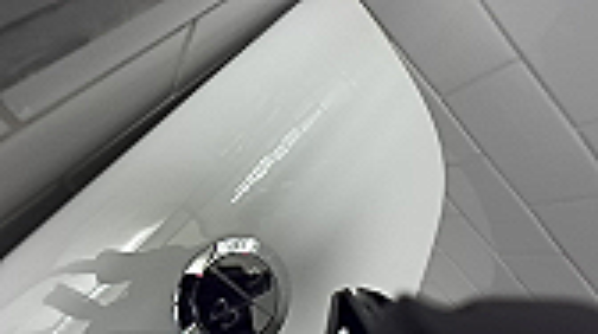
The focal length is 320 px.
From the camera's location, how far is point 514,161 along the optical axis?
0.317 metres

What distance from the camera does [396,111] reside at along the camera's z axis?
249mm

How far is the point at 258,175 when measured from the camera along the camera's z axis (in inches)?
7.41

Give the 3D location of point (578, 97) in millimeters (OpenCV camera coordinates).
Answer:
(224, -62, 250)

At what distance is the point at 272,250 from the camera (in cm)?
18.2

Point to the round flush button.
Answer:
[229,293]

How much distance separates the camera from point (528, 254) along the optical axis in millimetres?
383

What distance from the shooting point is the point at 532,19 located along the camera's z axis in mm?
239

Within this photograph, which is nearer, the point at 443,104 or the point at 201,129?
the point at 201,129

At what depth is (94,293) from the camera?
144 mm

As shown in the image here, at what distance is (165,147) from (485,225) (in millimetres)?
387

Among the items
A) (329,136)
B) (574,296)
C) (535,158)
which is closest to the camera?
(329,136)

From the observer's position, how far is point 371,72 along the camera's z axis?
0.250m

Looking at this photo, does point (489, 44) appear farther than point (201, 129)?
Yes

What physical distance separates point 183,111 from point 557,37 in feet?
0.896

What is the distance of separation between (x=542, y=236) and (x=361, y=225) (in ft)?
0.903

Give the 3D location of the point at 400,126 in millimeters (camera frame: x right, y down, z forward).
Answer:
(82, -38, 247)

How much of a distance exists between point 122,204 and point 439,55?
0.952 feet
